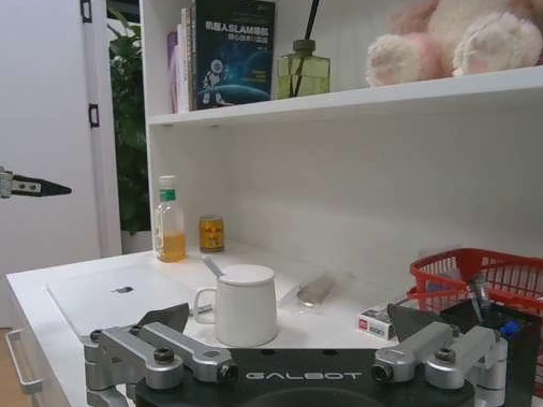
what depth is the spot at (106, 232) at 2.40 m
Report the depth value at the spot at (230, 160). 1.21 m
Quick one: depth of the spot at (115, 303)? 0.72 m
